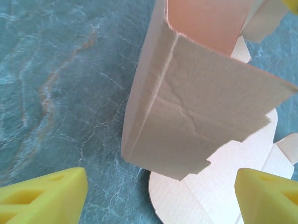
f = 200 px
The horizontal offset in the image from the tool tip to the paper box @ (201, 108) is 0.6 inches right.
